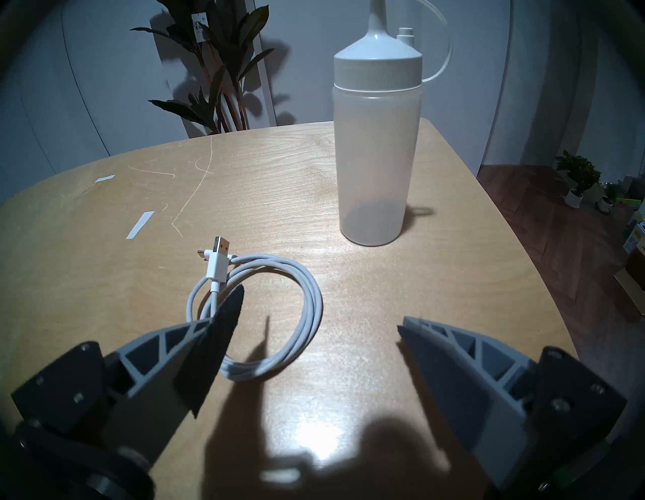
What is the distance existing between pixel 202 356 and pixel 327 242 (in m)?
0.131

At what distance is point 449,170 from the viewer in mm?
253

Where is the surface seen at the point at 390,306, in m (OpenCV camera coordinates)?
(0.045, 0.036, 0.154)

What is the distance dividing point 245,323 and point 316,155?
9.01 inches

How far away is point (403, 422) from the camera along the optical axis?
0.110 meters

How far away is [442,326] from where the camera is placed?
88 mm

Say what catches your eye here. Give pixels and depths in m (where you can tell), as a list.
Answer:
- squeeze bottle [376, 146]: 0.131 m
- coiled white cable [265, 314]

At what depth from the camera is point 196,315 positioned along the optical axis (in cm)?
16.4

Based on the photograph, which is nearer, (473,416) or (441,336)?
(473,416)

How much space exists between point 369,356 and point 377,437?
0.134 ft

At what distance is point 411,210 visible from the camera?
214 mm

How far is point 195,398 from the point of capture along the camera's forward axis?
83 millimetres

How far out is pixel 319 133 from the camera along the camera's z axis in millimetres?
353

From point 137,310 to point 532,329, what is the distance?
271 millimetres

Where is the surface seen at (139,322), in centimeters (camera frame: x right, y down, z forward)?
(-13.1, 5.3, 16.3)

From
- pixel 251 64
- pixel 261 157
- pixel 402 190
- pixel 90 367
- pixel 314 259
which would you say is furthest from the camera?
pixel 251 64

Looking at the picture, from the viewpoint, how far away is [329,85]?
4.437 ft

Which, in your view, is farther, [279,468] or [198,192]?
[198,192]
